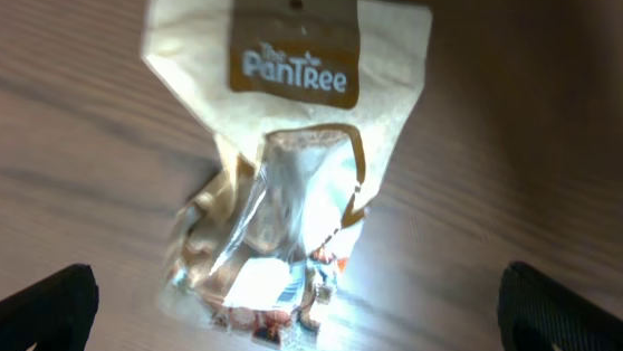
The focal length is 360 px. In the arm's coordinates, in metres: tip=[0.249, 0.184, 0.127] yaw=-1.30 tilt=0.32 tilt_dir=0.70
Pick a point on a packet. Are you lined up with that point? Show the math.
Packet: pixel (289, 63)
Where the gripper would land: (293, 185)
Gap right in the picture ≈ -0.002 m
Gap up in the picture ≈ 0.066 m
Picture right, in the arm's axes = (cos(yaw), sin(yaw)) = (cos(-1.30), sin(-1.30)) = (0.267, -0.964)
Picture up, in the arm's axes = (-sin(yaw), cos(yaw)) = (0.964, 0.267)
Move = gap right × picture right + gap up × picture up = -0.002 × (0.267, -0.964) + 0.066 × (0.964, 0.267) = (0.063, 0.020) m
Goal = tip + move = (0.249, 0.184) + (0.063, 0.020) = (0.312, 0.204) m
Length of the move = √(0.063² + 0.020²) = 0.066 m
Lined up (within 0.02 m)? 0.066 ≥ 0.02, so no
